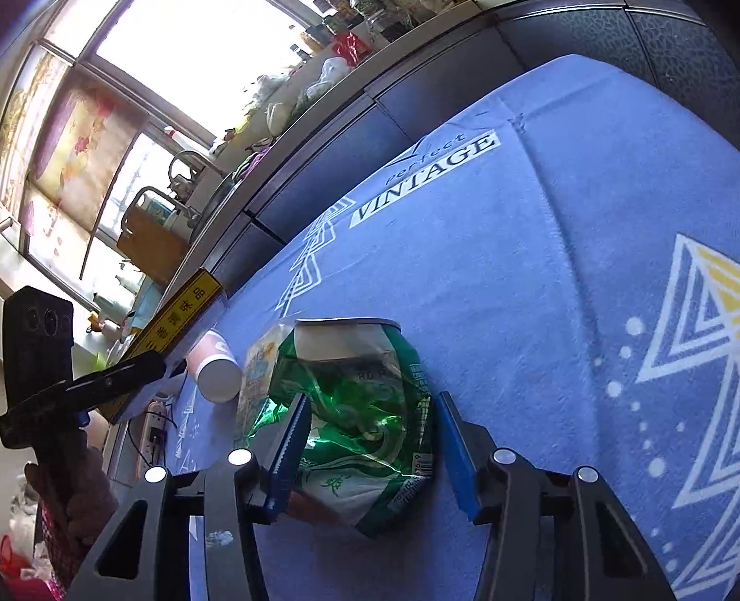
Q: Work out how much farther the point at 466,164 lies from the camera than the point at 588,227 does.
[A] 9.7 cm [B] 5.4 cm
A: A
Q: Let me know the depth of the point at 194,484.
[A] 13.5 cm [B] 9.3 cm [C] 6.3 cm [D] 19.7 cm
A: C
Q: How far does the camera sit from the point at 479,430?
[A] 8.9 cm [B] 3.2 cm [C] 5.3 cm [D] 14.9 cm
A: A
